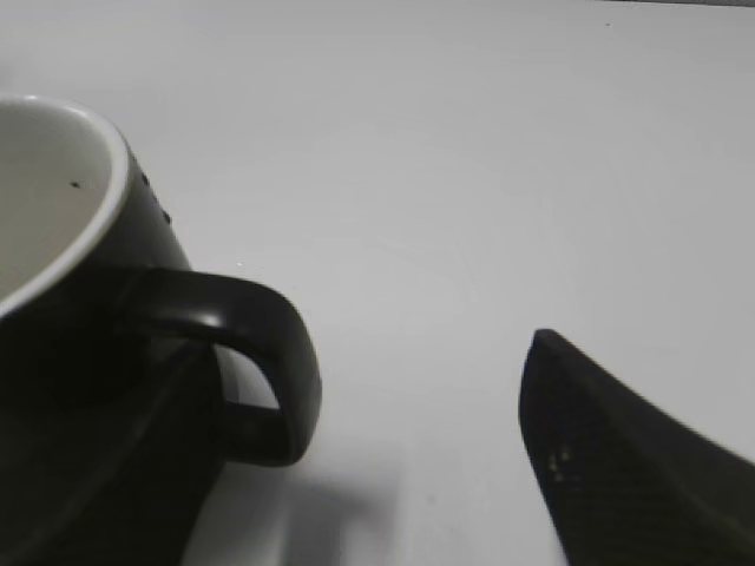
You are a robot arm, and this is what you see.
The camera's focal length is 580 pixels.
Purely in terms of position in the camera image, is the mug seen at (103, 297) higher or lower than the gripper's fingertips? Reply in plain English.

The mug seen at (103, 297) is higher in the camera image.

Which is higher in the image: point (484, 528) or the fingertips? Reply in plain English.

The fingertips are higher in the image.

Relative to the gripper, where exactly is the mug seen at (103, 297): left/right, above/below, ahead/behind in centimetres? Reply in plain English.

About 4.4 cm to the left, 2.8 cm up and 1.4 cm back.

